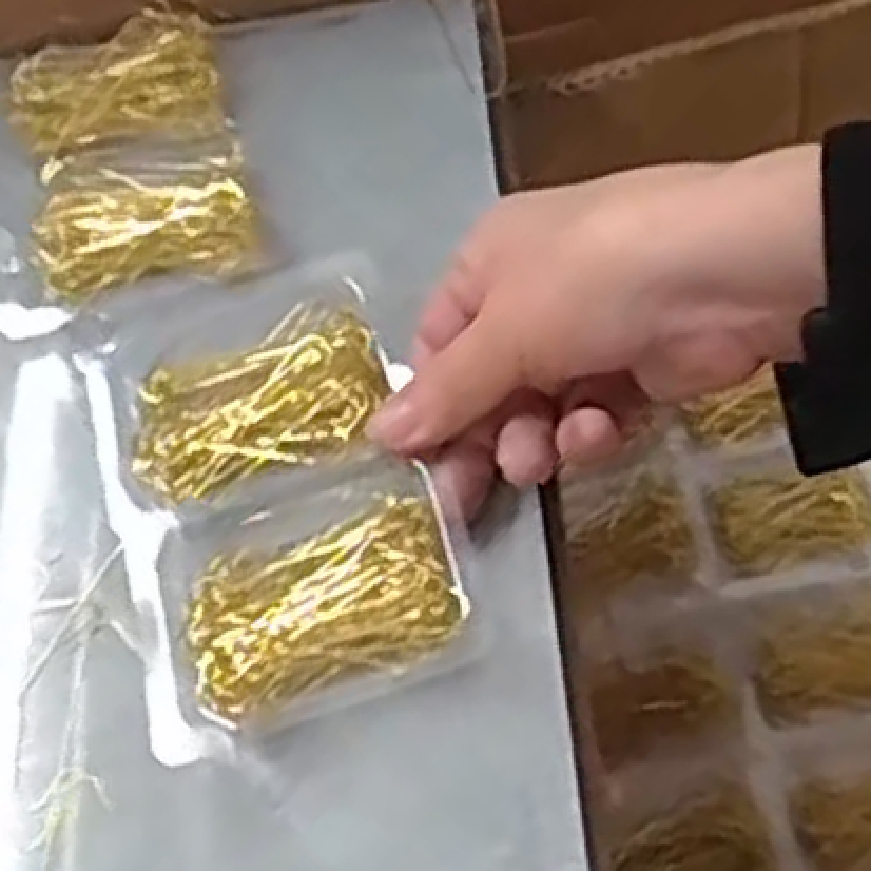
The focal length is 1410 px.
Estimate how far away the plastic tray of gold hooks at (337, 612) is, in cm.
38.5
